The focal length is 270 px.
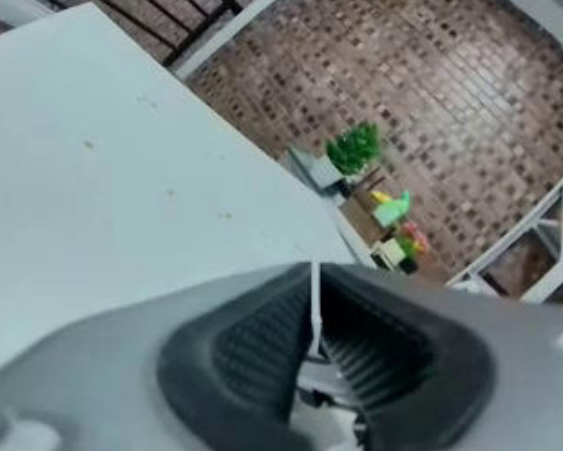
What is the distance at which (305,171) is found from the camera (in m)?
0.907

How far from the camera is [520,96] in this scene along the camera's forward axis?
40.66 inches

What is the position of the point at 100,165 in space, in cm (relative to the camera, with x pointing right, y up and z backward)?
(-17.4, 4.6, -23.5)

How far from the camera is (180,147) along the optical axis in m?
0.372

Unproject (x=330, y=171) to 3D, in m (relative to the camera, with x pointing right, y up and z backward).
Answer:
(0.161, 0.173, -0.876)

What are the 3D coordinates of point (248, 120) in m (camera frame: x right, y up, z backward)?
(-0.220, 0.662, -1.655)

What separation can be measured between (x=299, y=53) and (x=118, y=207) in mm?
1665

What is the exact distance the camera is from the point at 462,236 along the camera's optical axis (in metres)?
1.251

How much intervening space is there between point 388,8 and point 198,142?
163.4cm

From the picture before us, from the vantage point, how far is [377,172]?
1387 mm

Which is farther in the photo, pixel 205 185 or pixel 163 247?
pixel 205 185

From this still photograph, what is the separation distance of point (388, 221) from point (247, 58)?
145.0 cm

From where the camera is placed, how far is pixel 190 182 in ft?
1.156

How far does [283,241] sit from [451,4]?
1.755 metres

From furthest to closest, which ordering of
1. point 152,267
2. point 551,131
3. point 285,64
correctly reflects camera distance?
point 285,64
point 551,131
point 152,267

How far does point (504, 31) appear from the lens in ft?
3.248

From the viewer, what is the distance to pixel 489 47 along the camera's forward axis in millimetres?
1047

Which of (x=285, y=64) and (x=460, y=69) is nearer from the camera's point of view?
(x=460, y=69)

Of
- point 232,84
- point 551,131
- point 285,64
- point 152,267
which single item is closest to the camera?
point 152,267

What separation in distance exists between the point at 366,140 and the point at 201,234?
65.7 cm

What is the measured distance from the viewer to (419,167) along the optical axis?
1309 millimetres

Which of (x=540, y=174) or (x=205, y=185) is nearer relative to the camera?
(x=205, y=185)

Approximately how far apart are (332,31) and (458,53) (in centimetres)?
80.4
